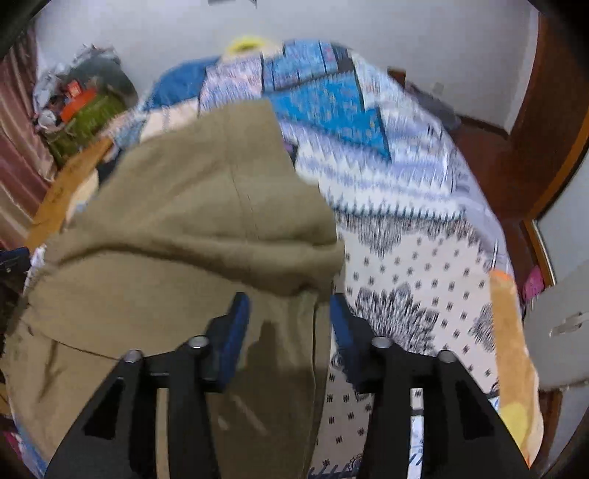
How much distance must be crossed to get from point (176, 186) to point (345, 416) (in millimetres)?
244

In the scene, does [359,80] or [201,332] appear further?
[359,80]

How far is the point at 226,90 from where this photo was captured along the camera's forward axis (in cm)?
47.9

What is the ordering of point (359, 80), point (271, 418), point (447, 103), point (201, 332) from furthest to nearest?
point (447, 103)
point (359, 80)
point (201, 332)
point (271, 418)

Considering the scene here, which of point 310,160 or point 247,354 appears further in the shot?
point 310,160

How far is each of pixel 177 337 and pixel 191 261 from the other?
0.056 meters

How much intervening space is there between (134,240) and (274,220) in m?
0.114

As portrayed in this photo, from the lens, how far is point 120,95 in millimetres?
1022

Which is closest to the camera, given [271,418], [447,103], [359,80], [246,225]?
[271,418]

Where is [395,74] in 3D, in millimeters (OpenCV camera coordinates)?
(393, -620, 586)

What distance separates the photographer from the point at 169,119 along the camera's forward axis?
0.482 metres

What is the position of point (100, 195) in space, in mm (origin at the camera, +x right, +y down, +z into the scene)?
(-186, -49, 165)

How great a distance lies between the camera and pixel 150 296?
0.140 m

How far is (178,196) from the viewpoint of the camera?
0.176m

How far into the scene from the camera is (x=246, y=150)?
22.7 cm

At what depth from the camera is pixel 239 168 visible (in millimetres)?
208

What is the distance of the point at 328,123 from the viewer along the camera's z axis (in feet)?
0.957

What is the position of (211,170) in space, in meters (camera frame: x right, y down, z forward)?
(-0.074, -0.072, 0.205)

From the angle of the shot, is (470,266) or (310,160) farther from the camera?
(310,160)

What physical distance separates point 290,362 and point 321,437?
7.3cm

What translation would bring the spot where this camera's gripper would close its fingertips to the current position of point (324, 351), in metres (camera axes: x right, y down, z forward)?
(0.024, 0.036, 0.013)

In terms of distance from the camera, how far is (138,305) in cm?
13.6

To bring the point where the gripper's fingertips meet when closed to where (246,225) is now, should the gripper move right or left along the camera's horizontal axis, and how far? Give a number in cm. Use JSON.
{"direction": "left", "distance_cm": 3.0}

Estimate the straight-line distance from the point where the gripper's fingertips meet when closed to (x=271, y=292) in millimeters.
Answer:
30

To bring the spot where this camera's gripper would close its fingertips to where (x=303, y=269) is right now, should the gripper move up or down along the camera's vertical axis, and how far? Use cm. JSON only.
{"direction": "up", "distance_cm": 2.0}

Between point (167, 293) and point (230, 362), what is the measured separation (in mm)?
94

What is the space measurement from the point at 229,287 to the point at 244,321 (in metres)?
0.058
